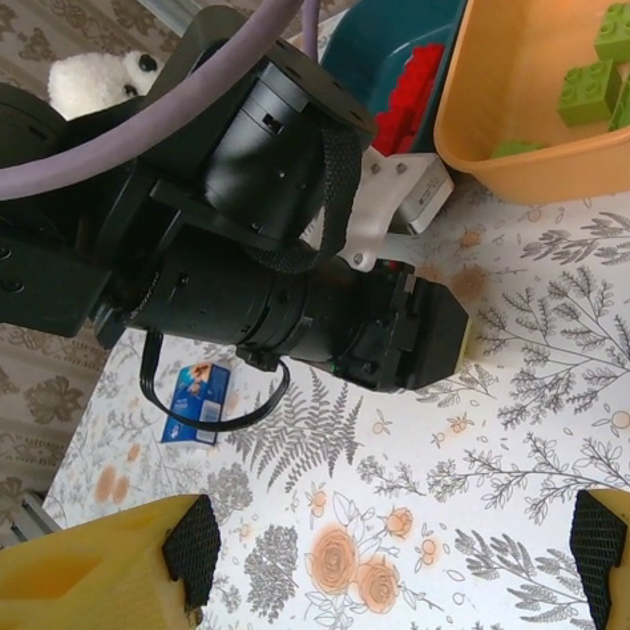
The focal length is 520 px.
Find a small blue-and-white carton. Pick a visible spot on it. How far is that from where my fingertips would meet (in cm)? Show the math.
Where the fingertips would meet: at (395, 516), depth ≈ 9.3 cm
Small blue-and-white carton: at (200, 403), depth ≈ 46.6 cm
Ahead = object depth − fingertip depth = 46.6 − 9.3 = 37.3 cm
Right of the fingertips ≈ -17.2 cm
Down from the fingertips ≈ 4.1 cm
Distance = √(ahead² + right² + down²) = √(37.3² + (-17.2)² + 4.1²) = 41.3 cm
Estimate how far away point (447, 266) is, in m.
0.377
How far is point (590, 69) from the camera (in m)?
0.331
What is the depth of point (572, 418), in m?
0.278
